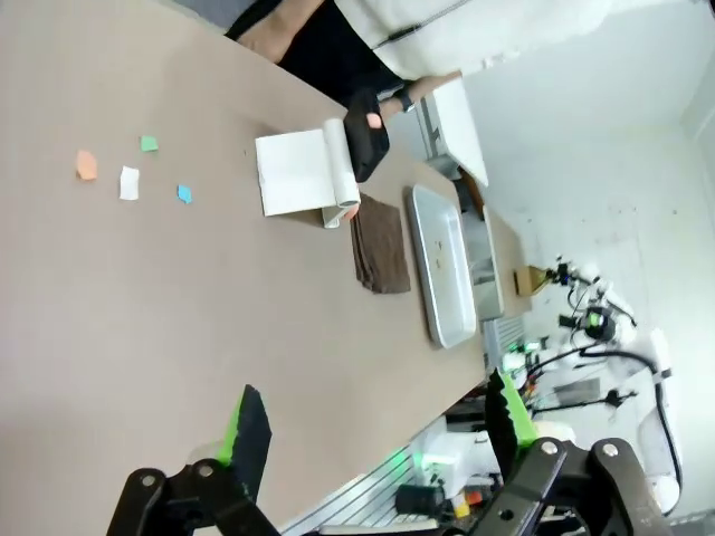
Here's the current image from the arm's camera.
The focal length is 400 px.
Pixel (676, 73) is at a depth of 2546 mm.
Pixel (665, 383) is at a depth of 757 mm.
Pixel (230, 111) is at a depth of 433 mm.
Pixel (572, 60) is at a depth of 2821 mm.
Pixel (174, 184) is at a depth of 352 mm.
